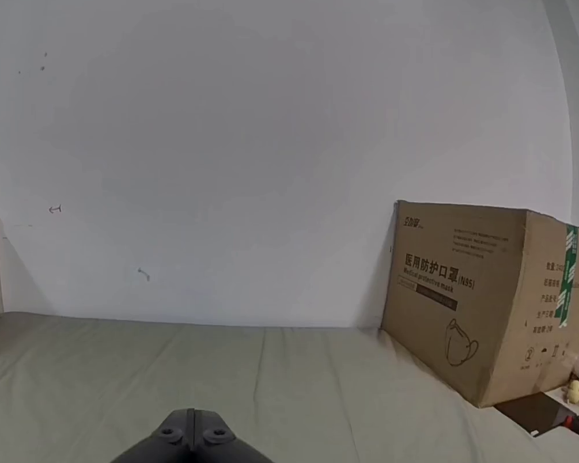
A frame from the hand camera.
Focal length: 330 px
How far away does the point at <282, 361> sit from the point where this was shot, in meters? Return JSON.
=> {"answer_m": 0.868}
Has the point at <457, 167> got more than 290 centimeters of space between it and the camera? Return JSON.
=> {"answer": false}
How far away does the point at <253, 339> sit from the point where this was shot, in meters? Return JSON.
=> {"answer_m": 0.999}
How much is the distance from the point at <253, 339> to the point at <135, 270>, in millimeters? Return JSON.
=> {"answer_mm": 472}
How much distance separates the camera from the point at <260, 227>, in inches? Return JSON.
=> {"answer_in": 44.6}
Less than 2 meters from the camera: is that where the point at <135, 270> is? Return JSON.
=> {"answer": true}
